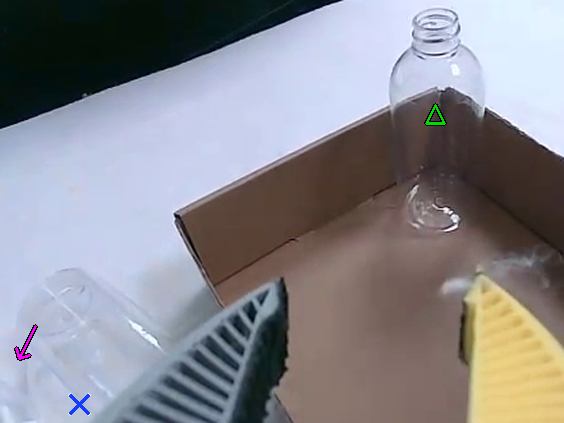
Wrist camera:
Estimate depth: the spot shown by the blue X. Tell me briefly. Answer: The spot shown by the blue X sits about 27.2 centimeters away.
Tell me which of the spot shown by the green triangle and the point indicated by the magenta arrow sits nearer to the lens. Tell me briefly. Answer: The spot shown by the green triangle, by the look of it.
